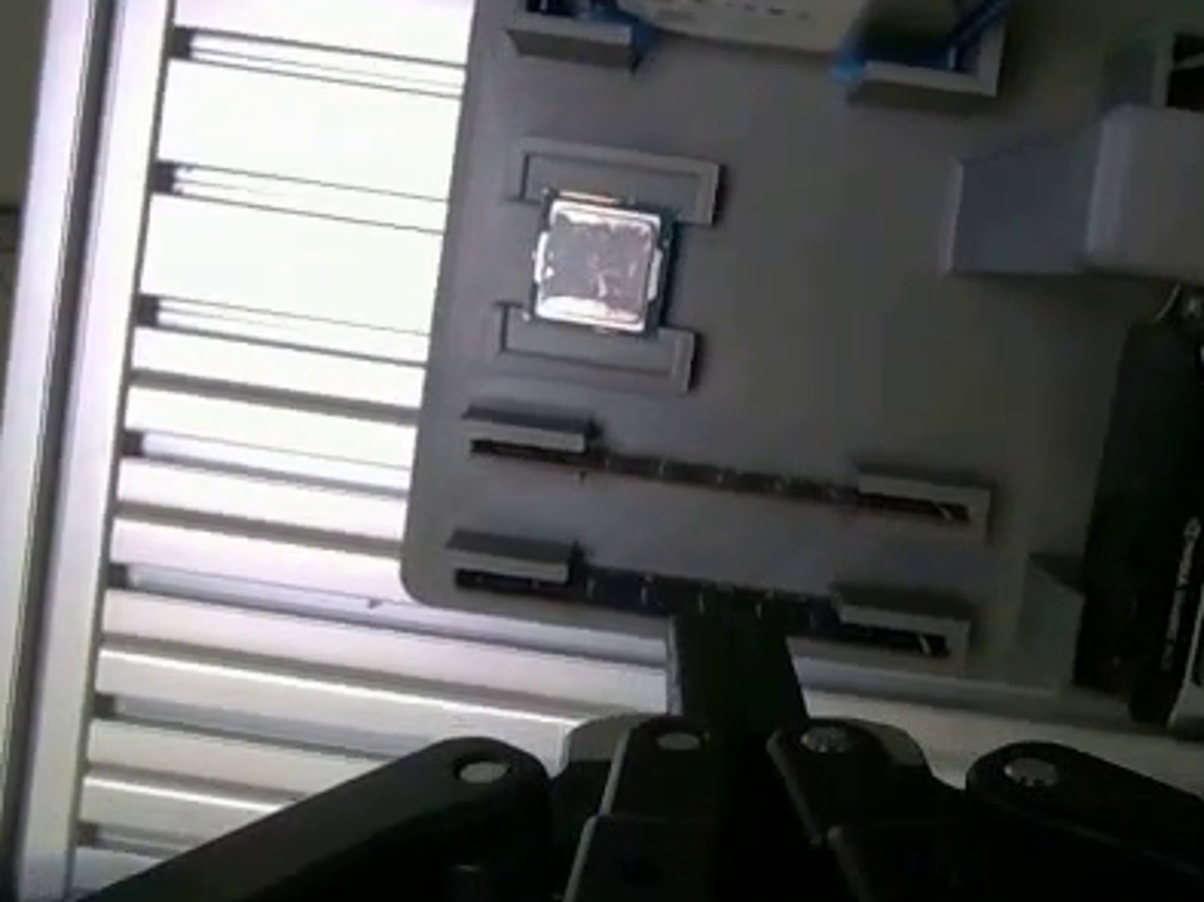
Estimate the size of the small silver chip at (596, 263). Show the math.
Physical span ≈ 3.5 cm
Endpoints: (534, 255), (661, 273)
Span in the image = √((661 − 534)² + (273 − 255)²) = 128 px
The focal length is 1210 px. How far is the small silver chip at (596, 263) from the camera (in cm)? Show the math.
Distance = focal length × physical span ÷ span in the image = 1210 × 3.5 ÷ 128 = 33.1 cm
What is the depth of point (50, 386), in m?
0.35
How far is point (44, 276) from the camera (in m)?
0.35
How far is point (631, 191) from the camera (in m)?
0.33
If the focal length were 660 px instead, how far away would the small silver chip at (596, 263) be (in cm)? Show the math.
Distance = focal length × physical span ÷ span in the image = 660 × 3.5 ÷ 128 = 18.0 cm
